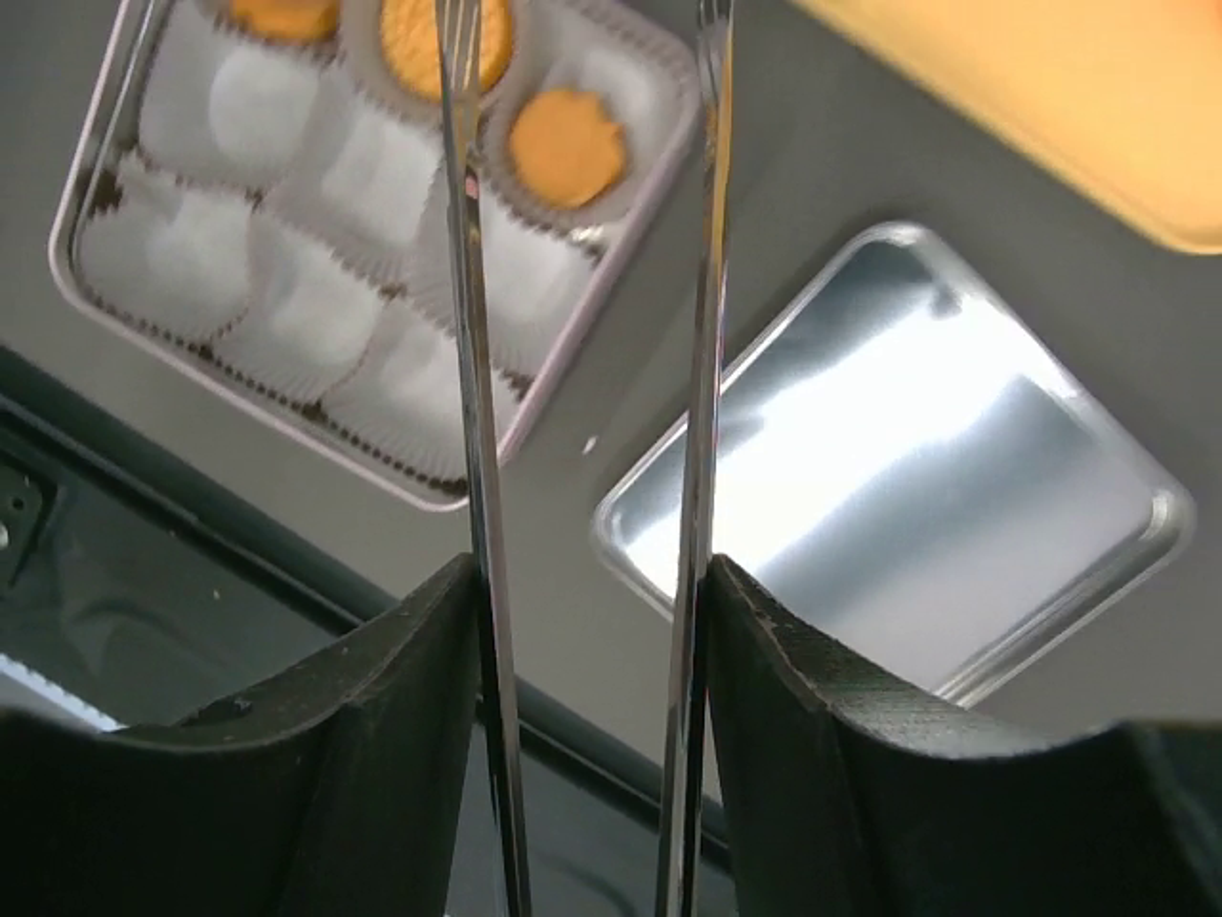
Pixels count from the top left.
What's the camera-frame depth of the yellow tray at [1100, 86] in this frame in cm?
Depth: 26.9 centimetres.
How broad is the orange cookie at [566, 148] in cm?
The orange cookie at [566, 148]: about 3.9 centimetres.
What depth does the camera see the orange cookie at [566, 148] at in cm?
It's roughly 27.3 centimetres from the lens.
